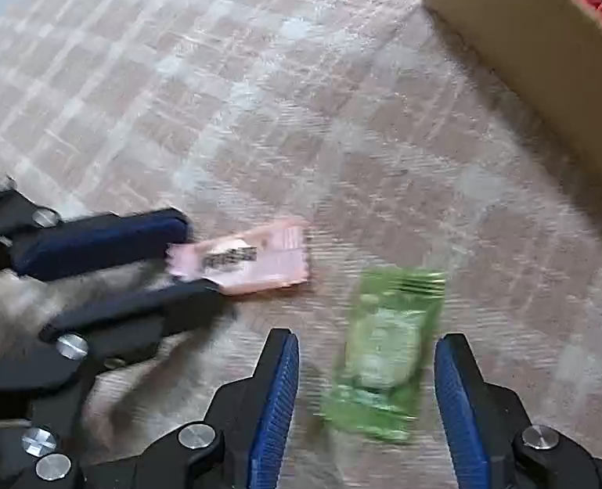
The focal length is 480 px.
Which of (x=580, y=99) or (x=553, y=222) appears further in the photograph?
(x=553, y=222)

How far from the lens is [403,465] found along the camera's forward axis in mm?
118

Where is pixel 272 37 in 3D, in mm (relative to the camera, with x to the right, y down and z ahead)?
(-13, -86, 189)

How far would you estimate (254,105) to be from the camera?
0.18 meters

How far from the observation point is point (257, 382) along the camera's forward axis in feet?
0.33

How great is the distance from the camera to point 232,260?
15.5cm

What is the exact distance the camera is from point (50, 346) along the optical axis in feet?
0.37

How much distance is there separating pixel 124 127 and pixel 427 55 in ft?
0.43

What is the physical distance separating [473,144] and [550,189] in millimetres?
29

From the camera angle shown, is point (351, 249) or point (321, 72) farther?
point (321, 72)

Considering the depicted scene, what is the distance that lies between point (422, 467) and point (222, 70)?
0.16 meters

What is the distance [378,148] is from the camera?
15.4cm

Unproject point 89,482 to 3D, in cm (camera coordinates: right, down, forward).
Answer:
(-3.9, 4.3, 7.4)

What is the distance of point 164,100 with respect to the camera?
196mm

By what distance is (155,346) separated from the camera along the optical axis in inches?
5.00

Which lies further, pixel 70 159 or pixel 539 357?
pixel 70 159

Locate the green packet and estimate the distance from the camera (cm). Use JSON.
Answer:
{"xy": [387, 347], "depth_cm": 13.1}

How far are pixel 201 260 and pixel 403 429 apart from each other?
0.08 metres
